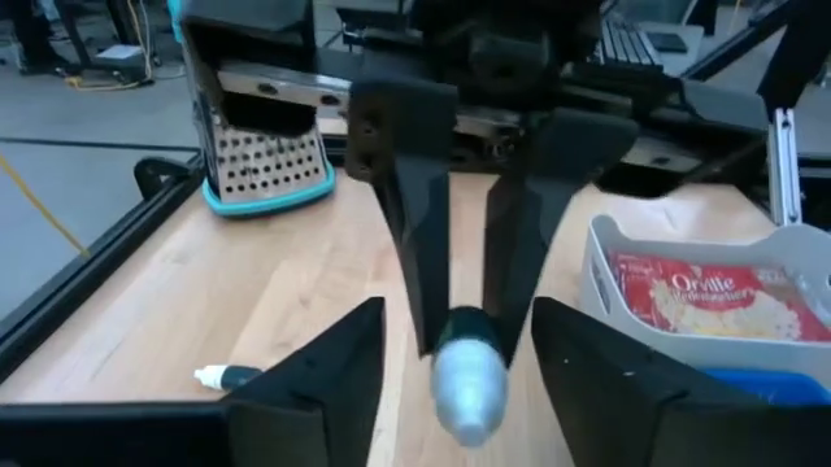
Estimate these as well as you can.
After going 0.09 meters forward, am I still short of the red popcorn packet? yes
The red popcorn packet is on the left or the right of the end effector? Answer in a sentence. Relative to the gripper, the red popcorn packet is on the right.
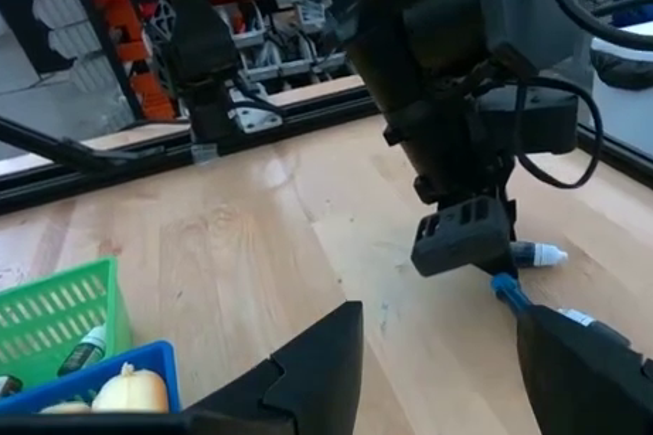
After going 0.07 meters forward, am I still short of the bottle @ (88, 352)? yes
The bottle @ (88, 352) is on the left or the right of the end effector? Answer in a sentence. Relative to the gripper, the bottle @ (88, 352) is on the left.
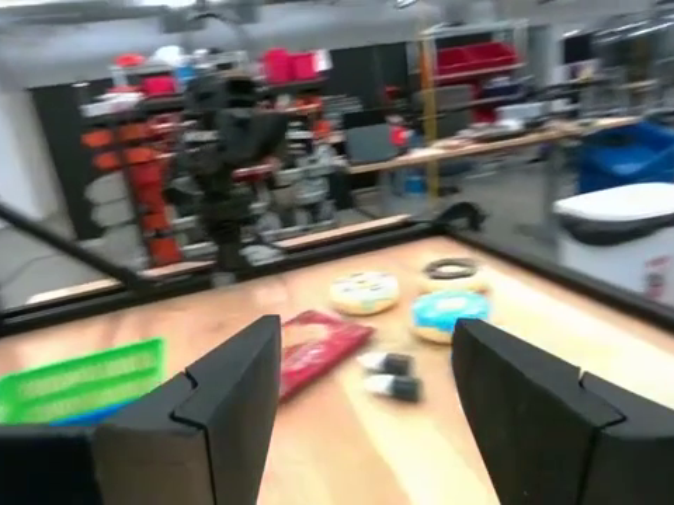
After going 0.2 meters forward, am I still short of the red popcorn packet? yes
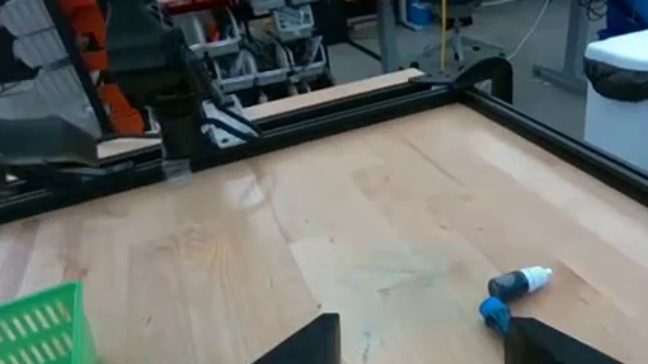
After going 0.4 meters forward, am I still short of the bottle @ (524, 281)? no
